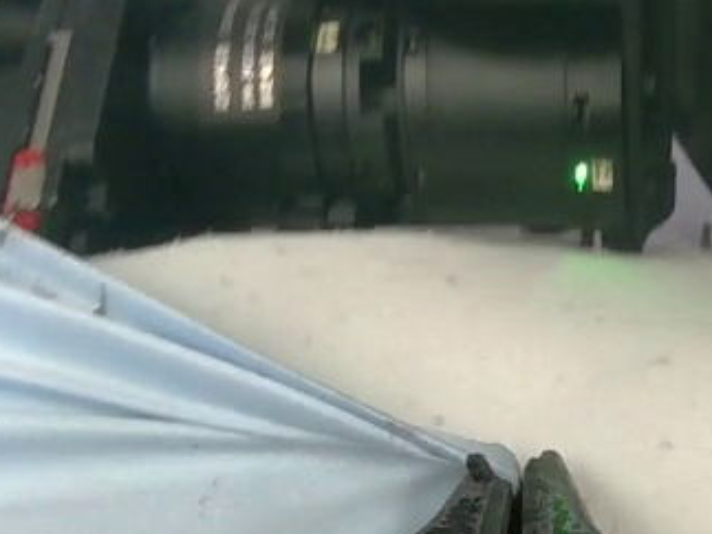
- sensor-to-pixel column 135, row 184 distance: 219 millimeters
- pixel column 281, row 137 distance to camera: 214 millimeters
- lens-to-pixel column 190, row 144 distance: 221 millimeters
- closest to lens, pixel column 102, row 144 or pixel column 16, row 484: pixel column 16, row 484
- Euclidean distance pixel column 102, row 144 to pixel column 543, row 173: 89 millimeters
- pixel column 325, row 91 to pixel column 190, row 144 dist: 33 millimeters
